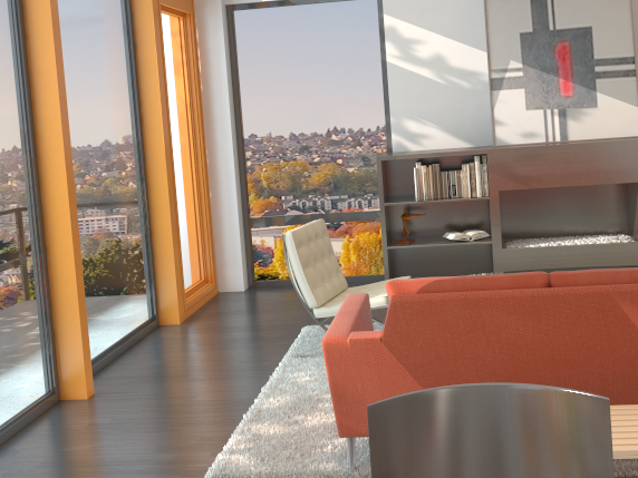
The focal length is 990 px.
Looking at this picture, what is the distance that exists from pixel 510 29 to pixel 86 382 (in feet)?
15.3

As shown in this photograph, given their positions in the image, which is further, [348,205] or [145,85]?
[348,205]

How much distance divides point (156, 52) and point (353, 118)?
82.3 inches

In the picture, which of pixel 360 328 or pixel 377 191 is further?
pixel 377 191

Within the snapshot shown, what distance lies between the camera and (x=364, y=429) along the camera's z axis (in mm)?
4183

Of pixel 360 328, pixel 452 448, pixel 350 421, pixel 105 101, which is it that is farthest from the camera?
pixel 105 101

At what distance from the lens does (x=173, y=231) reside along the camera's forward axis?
25.1 feet

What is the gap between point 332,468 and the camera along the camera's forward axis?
429 cm

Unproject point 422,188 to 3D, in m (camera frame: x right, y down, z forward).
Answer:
(0.85, -0.41, 8.12)

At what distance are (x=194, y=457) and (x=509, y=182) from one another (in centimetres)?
419

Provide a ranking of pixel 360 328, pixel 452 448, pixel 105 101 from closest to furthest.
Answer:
pixel 452 448 < pixel 360 328 < pixel 105 101

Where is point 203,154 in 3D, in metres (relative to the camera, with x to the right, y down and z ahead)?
(-1.02, -0.75, 8.68)

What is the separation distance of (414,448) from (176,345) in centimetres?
507

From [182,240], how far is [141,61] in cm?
159

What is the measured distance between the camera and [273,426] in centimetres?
491

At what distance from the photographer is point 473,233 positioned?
8.19 meters

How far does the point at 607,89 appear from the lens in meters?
8.13

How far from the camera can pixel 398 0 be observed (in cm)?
855

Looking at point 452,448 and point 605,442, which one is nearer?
point 605,442

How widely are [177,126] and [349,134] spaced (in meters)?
1.56

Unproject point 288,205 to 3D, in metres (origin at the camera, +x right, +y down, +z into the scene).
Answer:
(-0.28, -0.31, 9.01)

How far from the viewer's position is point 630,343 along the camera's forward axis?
391 cm

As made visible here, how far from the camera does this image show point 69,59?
625 centimetres
